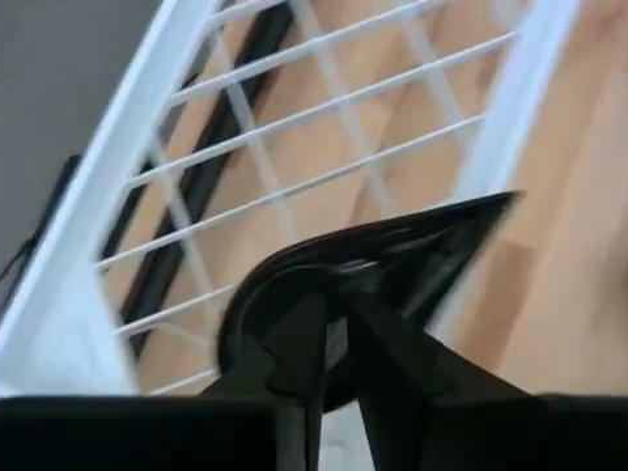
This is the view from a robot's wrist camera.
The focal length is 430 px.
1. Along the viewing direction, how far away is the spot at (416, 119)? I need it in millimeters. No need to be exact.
305 millimetres
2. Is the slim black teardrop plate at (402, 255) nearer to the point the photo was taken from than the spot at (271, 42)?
yes
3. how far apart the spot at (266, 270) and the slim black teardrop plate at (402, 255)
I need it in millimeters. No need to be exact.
38 millimetres
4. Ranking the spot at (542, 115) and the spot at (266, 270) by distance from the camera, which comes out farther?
the spot at (542, 115)
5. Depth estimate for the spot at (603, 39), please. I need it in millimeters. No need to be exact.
311 millimetres
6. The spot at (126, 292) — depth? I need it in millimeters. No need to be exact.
285 millimetres
